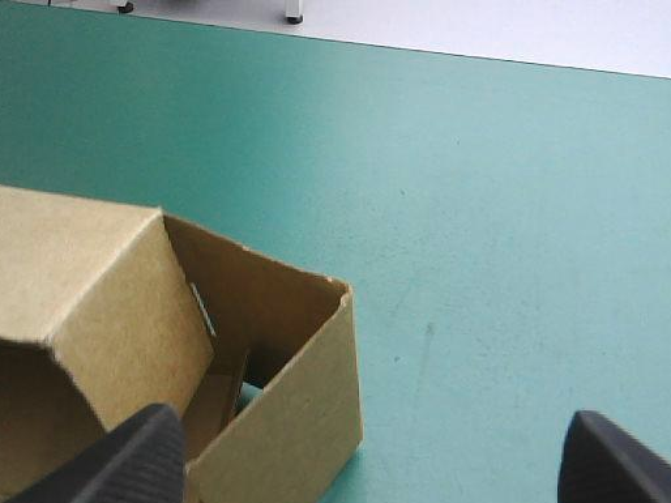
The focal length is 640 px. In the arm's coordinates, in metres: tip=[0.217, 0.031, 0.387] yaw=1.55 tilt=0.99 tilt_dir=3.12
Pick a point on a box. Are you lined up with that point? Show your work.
Box: pixel (95, 310)
Spot straight below the gripper: below the picture
Error right in the picture ≈ -0.128 m
Error up in the picture ≈ 0.122 m
Picture right, in the arm's axes = (cos(yaw), sin(yaw)) = (cos(1.55), sin(1.55)) = (0.021, 1.000)
Picture up, in the arm's axes = (-sin(yaw), cos(yaw)) = (-1.000, 0.021)
Move = error right × picture right + error up × picture up = -0.128 × (0.021, 1.000) + 0.122 × (-1.000, 0.021) = (-0.125, -0.125) m
Goal = tip + move = (0.217, 0.031) + (-0.125, -0.125) = (0.092, -0.094) m
Length of the move = √((-0.125)² + (-0.125)²) = 0.177 m
Lined up (within 0.02 m)? 0.177 ≥ 0.02, so no
